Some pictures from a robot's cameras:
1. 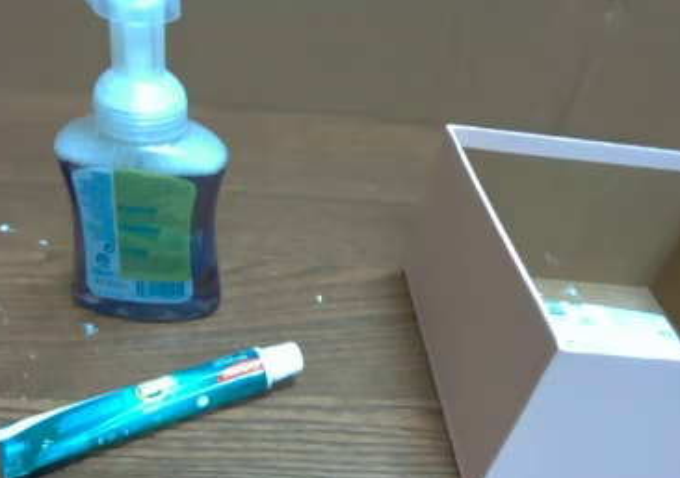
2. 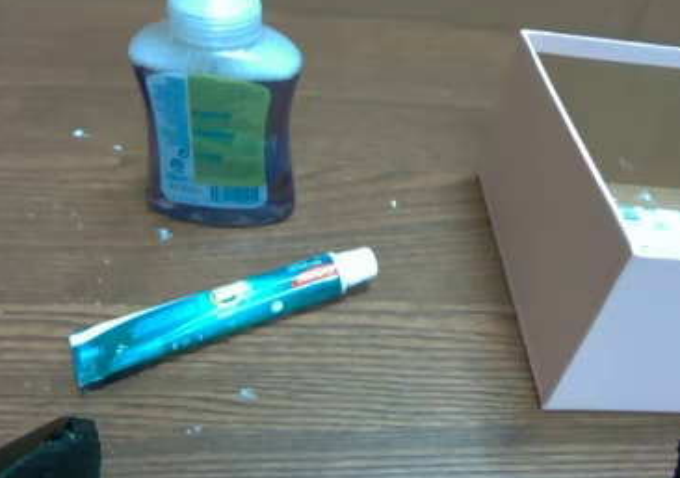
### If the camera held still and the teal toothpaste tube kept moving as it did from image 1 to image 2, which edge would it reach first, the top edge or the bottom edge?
the top edge

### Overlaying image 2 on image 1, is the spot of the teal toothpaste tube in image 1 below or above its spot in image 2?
below

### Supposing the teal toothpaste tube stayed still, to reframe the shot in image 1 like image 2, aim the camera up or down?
down

